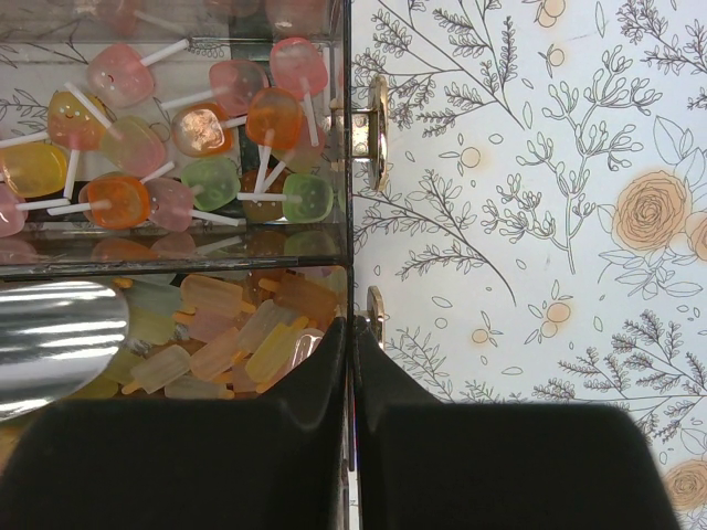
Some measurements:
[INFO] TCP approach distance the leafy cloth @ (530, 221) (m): 0.070
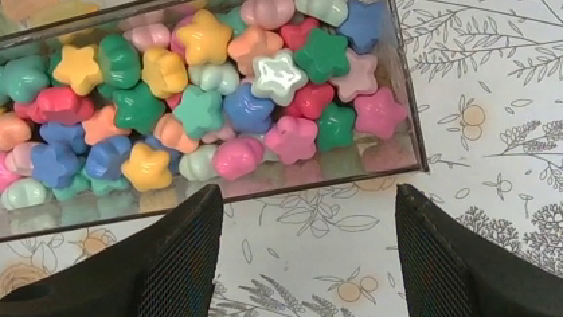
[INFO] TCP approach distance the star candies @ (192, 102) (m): 0.075
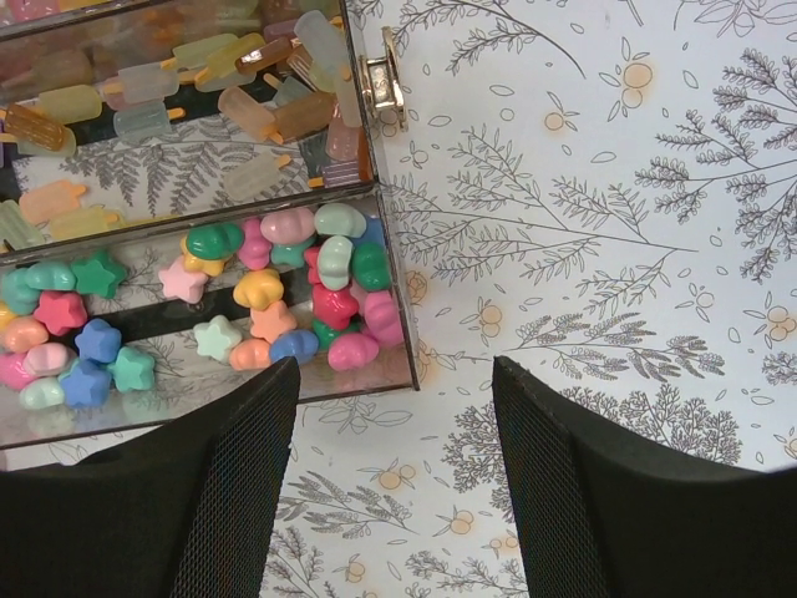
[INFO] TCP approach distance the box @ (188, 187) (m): 0.120
